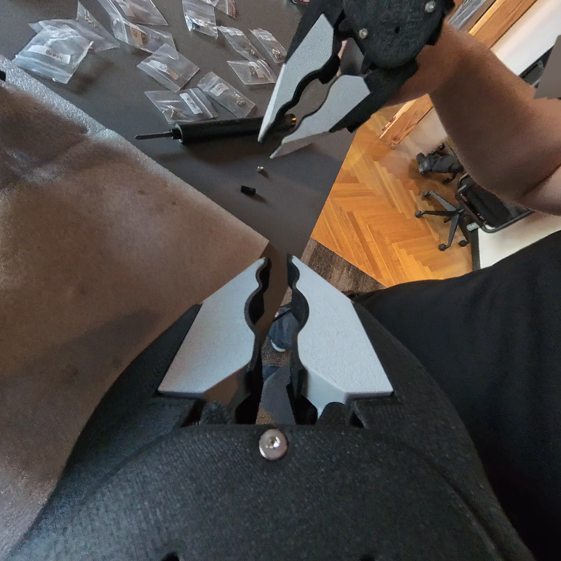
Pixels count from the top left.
the spot at pixel (25,103) distance to camera: 0.19 metres
the spot at pixel (543,120) distance to camera: 0.26 metres
the spot at pixel (125,112) distance to camera: 0.22 metres
